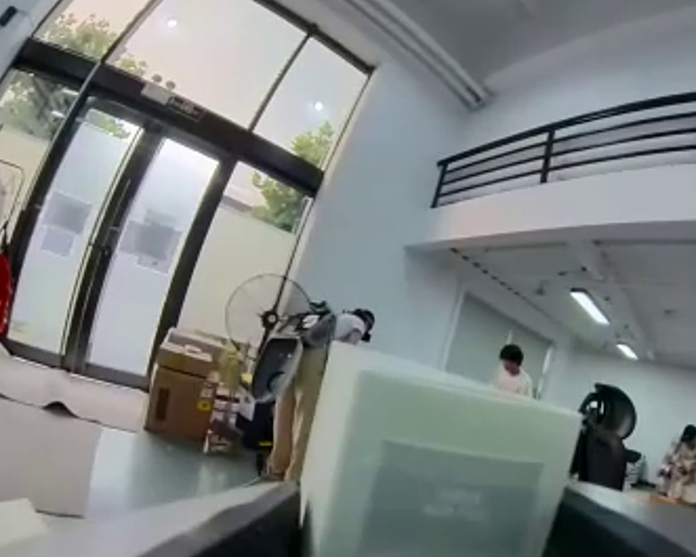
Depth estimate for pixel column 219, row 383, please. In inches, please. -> 91.5 in.
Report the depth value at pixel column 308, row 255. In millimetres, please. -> 3239 mm.
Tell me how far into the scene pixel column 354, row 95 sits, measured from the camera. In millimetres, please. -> 3838 mm.
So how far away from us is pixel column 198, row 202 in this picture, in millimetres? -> 3042 mm.
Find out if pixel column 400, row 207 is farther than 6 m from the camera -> No.
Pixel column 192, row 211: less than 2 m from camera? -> No.
